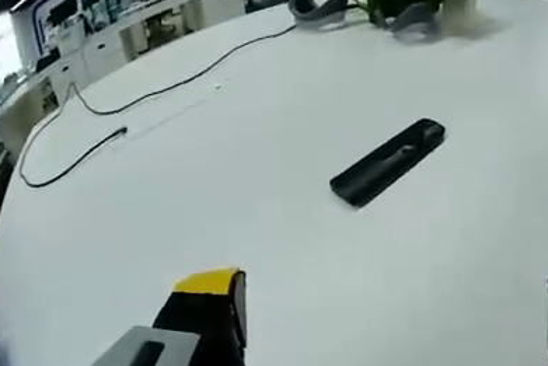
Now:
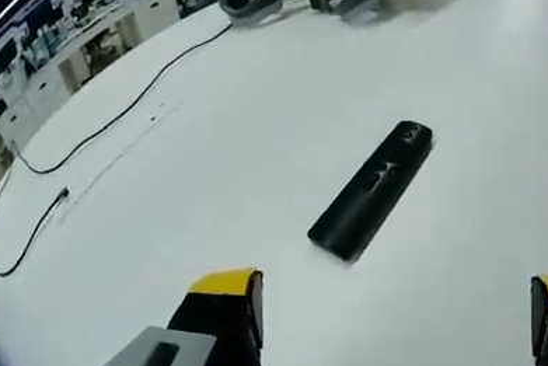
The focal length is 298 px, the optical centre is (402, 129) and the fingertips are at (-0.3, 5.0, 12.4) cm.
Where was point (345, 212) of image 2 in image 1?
[362, 172]
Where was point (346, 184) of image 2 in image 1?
[367, 155]
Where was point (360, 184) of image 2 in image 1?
[378, 156]
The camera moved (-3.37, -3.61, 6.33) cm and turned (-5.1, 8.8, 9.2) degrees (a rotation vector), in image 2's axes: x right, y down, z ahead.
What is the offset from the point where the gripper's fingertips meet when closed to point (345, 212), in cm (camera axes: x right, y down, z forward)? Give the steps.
Same point in image 1: (362, 172)
Lens distortion: small
Without the rotation = (362, 172) rotated by (5.1, -8.8, -9.2) degrees = (320, 156)
Disparity in y = 156 - 212 = -56 px
Pixels from centre = 156 - 129 = 27 px
Depth = (focal length × move down - pixels from centre × move ahead) / disparity = (298 × (-3.61) - 27 × 6.33) / (-56) = (-1075.78 - 170.91) / (-56) = -1246.69 / (-56) = 22.3 cm
Right of the camera ≈ -4.4 cm
Down from the camera ≈ 6.5 cm
Offset = (right, down, depth) - fingertips = (-4.4, 6.5, 22.3) - (-0.3, 5.0, 12.4) = (-4.1, 1.5, 9.9) cm
If I closed now, would that point be between the fingertips? no
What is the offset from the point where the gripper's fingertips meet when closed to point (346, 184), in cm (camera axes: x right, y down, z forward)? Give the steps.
Same point in image 1: (367, 155)
Lens distortion: small
Without the rotation = (367, 155) rotated by (5.1, -8.8, -9.2) degrees = (322, 138)
Disparity in y = 138 - 184 = -46 px
Pixels from centre = 138 - 129 = 9 px
Depth = (focal length × move down - pixels from centre × move ahead) / disparity = (298 × (-3.61) - 9 × 6.33) / (-46) = (-1075.78 - 56.97) / (-46) = -1132.75 / (-46) = 24.6 cm
Right of the camera = (x - centre x) × depth / focal length = (346 - 402) × 24.6 / 298 = -4.6 cm
Down from the camera = (y - centre y) × depth / focal length = (184 - 129) × 24.6 / 298 = 4.5 cm
Offset = (right, down, depth) - fingertips = (-4.6, 4.5, 24.6) - (-0.3, 5.0, 12.4) = (-4.3, -0.5, 12.2) cm
If I closed now, would that point be between the fingertips? no
